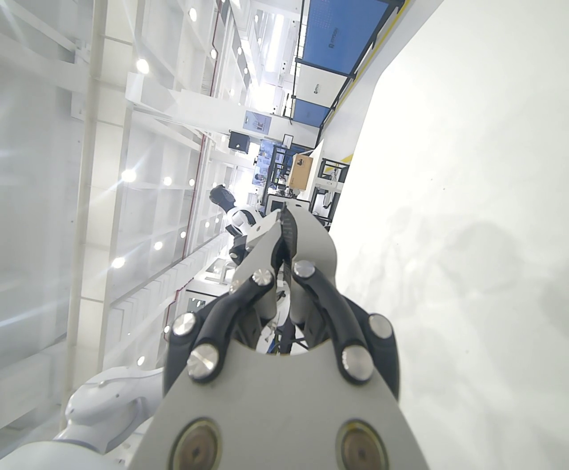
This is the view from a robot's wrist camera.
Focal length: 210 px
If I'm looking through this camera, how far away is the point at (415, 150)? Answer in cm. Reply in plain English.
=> The camera is 30.0 centimetres from the point at (415, 150).
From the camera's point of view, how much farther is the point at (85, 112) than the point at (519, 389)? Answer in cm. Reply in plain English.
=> Around 268.3 centimetres, I think.
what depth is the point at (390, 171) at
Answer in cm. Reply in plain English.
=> It's 36.0 centimetres away.
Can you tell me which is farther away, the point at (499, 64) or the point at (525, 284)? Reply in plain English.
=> The point at (499, 64) is more distant.
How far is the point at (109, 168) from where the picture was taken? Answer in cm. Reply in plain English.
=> 304.2 centimetres or so.
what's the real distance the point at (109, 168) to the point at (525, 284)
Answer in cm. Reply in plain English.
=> approx 422.1 centimetres
